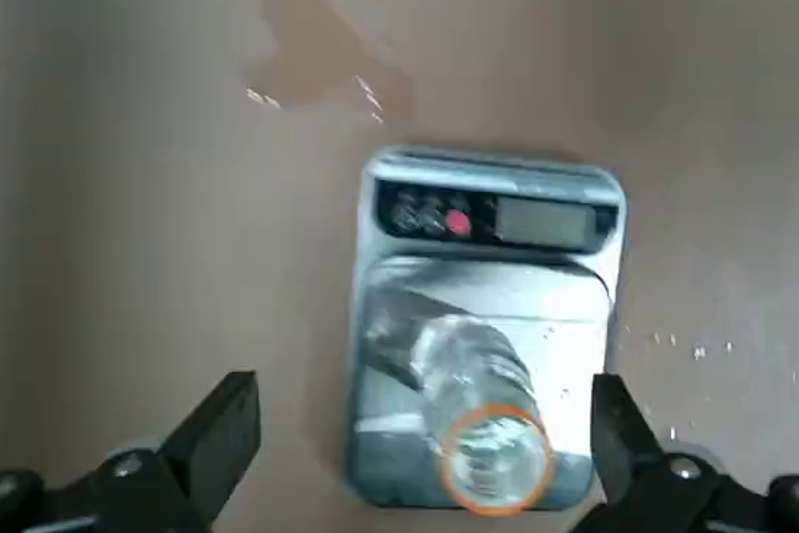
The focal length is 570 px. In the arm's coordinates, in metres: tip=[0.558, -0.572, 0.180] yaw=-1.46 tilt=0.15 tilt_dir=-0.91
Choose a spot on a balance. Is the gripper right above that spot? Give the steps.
Balance: pixel (490, 253)
Spot straight below the gripper: (412, 274)
Gap right in the image ≈ 0.045 m
Gap up in the image ≈ 0.012 m
Image right, in the arm's axes = (cos(yaw), sin(yaw)) = (cos(-1.46), sin(-1.46)) = (0.111, -0.994)
Image up, in the arm's axes = (-sin(yaw), cos(yaw)) = (0.994, 0.111)
Move = gap right × image right + gap up × image up = 0.045 × (0.111, -0.994) + 0.012 × (0.994, 0.111) = (0.017, -0.043) m
Goal = tip + move = (0.558, -0.572) + (0.017, -0.043) = (0.575, -0.615) m
Distance to move = √(0.017² + (-0.043)²) = 0.046 m
Lined up (within 0.02 m)? 0.046 ≥ 0.02, so no
